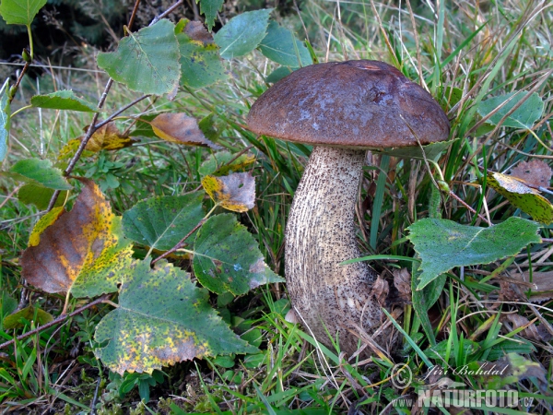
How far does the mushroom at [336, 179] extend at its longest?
approximately 0.114 m
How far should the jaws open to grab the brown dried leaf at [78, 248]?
approximately 0.042 m
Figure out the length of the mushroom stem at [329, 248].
approximately 0.089 m
